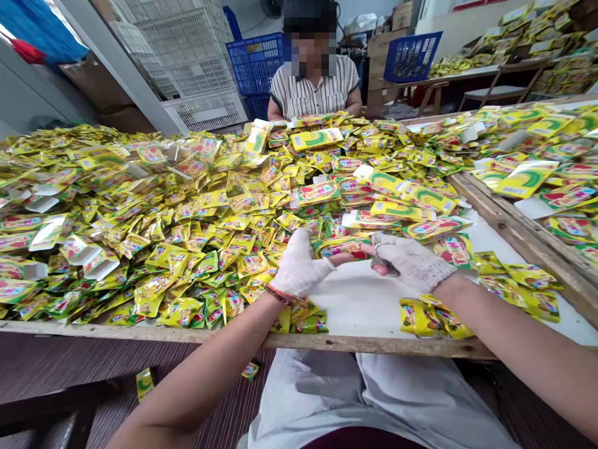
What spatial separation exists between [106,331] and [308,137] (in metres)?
0.659

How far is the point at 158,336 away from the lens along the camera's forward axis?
308mm

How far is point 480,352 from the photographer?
230mm

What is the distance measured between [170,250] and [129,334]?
191 millimetres

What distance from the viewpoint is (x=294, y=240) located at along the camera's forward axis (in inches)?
12.32

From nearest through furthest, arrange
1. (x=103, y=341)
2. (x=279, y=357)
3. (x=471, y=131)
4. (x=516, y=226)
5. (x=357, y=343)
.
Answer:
(x=357, y=343)
(x=516, y=226)
(x=279, y=357)
(x=471, y=131)
(x=103, y=341)

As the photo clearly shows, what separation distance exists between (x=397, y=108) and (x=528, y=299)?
3375 mm

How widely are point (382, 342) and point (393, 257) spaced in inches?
5.82

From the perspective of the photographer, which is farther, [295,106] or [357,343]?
[295,106]

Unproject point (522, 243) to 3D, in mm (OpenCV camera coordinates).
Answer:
(391, 45, 342)

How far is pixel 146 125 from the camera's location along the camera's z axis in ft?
6.919

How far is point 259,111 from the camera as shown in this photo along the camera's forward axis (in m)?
2.042

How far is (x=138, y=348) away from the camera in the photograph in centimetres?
93.3

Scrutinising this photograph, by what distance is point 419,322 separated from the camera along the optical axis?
0.278 m

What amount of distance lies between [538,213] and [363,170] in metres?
0.375

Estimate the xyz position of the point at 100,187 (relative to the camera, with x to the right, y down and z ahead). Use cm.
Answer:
(-55.4, -13.7, 54.7)

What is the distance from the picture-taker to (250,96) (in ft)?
5.715

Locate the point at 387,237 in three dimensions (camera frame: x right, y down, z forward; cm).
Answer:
(13.9, 2.8, 30.8)

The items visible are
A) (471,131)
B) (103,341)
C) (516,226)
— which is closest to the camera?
(516,226)

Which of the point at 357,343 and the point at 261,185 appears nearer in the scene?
the point at 357,343

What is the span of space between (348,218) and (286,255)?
21.6cm

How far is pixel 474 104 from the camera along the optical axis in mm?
1954

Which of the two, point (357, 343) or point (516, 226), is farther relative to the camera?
point (516, 226)
